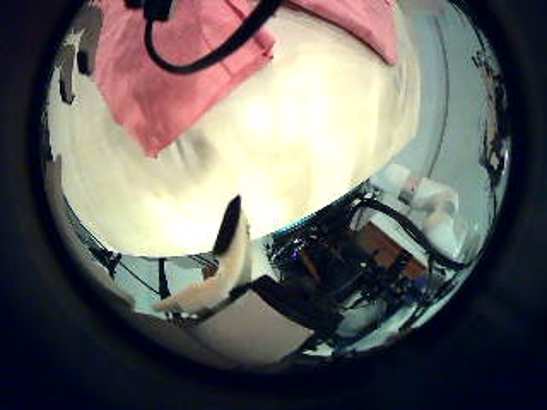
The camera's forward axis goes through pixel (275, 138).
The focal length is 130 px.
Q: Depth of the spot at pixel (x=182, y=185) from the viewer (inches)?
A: ~4.5 inches
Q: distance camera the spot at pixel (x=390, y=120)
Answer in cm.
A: ~24.2 centimeters
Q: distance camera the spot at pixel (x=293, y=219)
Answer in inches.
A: ~7.9 inches
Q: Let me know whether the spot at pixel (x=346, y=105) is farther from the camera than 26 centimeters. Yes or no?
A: no
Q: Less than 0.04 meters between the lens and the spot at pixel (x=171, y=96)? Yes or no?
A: no
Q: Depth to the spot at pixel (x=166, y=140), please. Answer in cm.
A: ~8.9 centimeters
